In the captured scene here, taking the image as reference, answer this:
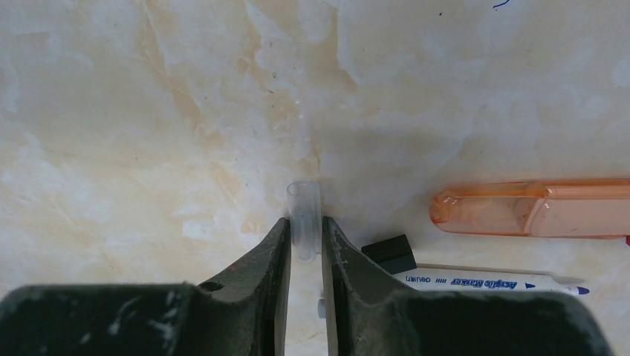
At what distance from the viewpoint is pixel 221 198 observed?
0.473 ft

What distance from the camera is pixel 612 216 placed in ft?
0.42

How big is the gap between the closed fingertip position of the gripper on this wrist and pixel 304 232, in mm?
5

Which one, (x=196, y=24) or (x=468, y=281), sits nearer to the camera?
(x=196, y=24)

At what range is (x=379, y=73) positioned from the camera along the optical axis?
111 mm

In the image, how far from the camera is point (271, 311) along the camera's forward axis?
8.5 cm

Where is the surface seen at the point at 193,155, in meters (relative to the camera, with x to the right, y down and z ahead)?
(-0.050, -0.010, 0.132)

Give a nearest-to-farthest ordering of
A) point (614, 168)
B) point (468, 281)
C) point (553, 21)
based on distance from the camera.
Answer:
point (553, 21) → point (614, 168) → point (468, 281)

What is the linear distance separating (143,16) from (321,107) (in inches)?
2.59

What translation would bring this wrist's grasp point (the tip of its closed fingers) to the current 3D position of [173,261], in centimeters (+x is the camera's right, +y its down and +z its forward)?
(-7.1, 2.2, 1.9)

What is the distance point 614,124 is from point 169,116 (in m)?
0.17

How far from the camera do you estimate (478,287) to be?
15.9 cm

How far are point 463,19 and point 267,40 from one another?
64mm

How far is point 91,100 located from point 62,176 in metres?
0.04

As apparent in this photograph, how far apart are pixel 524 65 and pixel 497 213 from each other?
0.06 metres

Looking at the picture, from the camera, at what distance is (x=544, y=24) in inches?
3.99

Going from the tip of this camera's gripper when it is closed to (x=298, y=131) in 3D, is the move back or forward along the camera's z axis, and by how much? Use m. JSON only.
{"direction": "back", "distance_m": 0.024}

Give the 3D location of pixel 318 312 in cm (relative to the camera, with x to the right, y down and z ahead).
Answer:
(0.2, 7.3, 17.6)

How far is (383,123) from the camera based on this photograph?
12.2 cm

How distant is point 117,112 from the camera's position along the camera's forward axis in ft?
0.40

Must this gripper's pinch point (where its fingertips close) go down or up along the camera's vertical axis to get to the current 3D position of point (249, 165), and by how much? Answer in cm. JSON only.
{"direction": "up", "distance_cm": 2.7}

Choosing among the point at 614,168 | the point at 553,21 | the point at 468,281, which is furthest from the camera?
the point at 468,281

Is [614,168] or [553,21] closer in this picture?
[553,21]

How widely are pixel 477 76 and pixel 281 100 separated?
70mm

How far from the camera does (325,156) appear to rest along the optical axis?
0.13 metres

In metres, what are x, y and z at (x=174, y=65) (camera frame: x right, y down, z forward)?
(-0.049, -0.040, 0.112)

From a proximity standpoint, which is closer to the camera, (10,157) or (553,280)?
(10,157)
